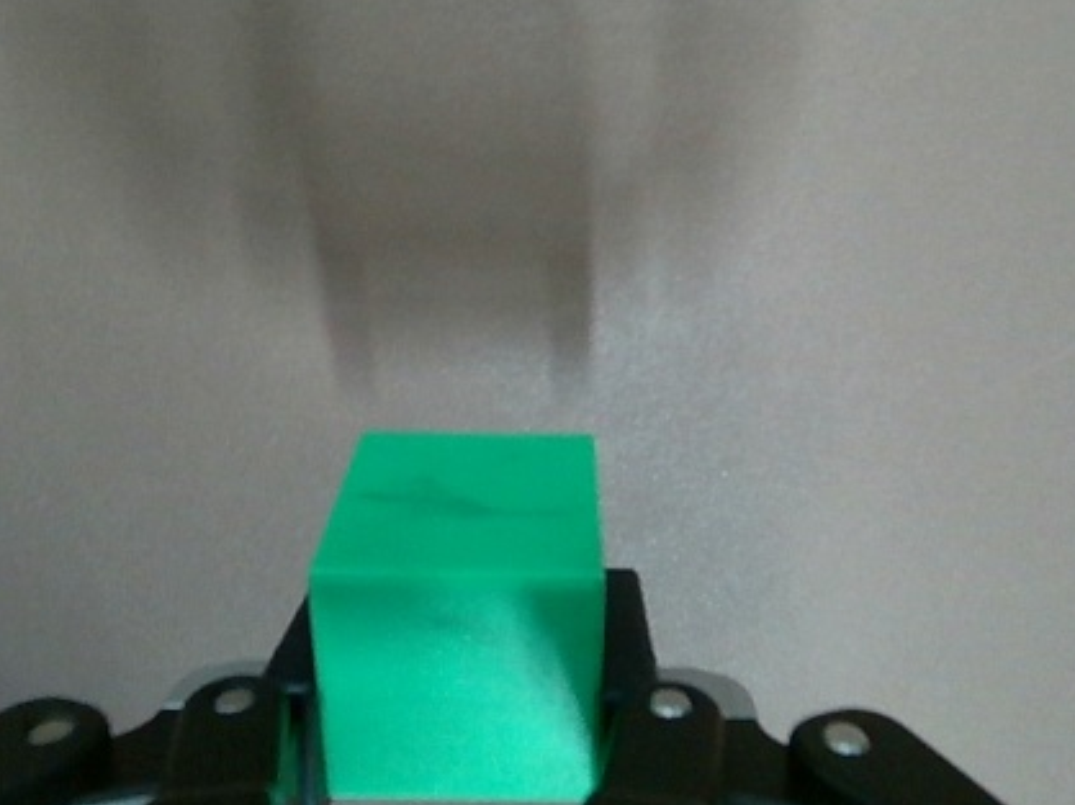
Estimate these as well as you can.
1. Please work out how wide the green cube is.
3.3 cm
